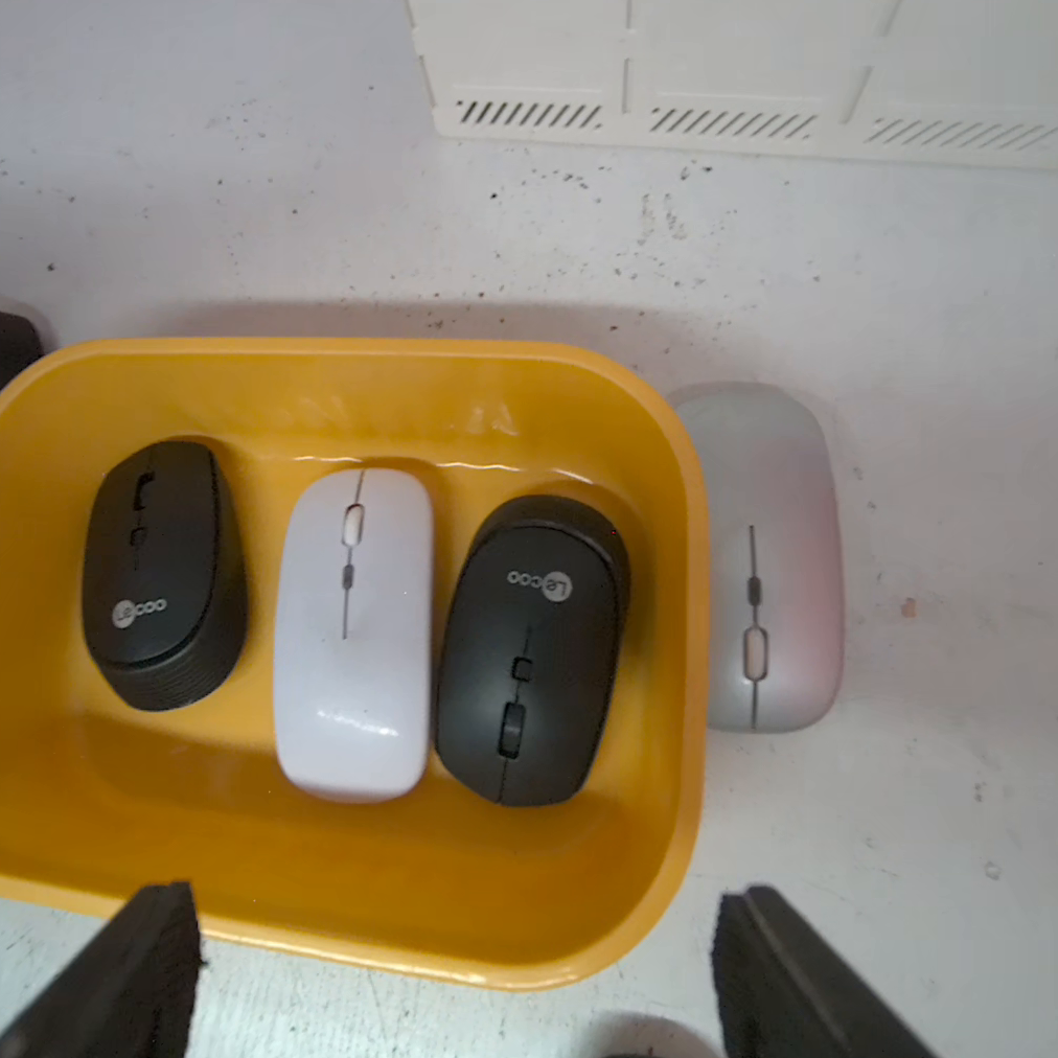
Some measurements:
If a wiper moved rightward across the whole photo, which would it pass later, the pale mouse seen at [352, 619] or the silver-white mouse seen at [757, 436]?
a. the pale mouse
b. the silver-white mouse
b.
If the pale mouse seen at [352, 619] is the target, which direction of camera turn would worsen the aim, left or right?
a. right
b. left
a.
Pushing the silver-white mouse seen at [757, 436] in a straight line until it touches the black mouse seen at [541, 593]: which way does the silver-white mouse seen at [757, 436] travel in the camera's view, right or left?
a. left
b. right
a.
